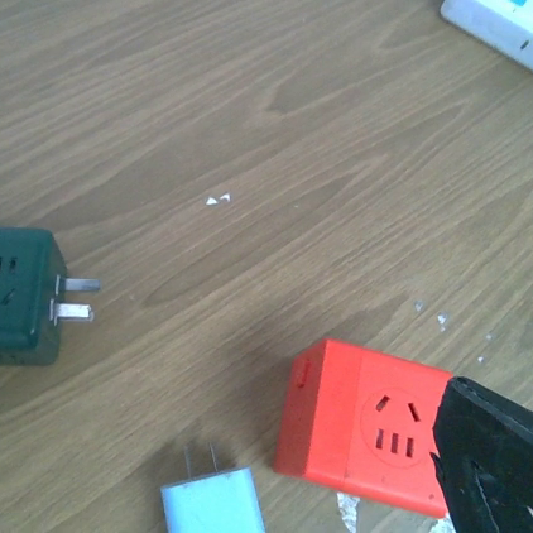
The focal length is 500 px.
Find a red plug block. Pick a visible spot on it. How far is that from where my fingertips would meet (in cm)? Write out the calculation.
Where the fingertips would meet: pixel (202, 412), depth ≈ 9.5 cm
Red plug block: pixel (356, 437), depth ≈ 19.9 cm
Forward = object depth - fingertip depth = 19.9 - 9.5 = 10.4 cm
Right of the fingertips ≈ 6.3 cm
Down from the fingertips ≈ 4.8 cm
Distance = √(forward² + right² + down²) = √(10.4² + 6.3² + 4.8²) = 13.1 cm
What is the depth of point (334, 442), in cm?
19.9
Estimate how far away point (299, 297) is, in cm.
28.4
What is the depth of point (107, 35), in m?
0.347
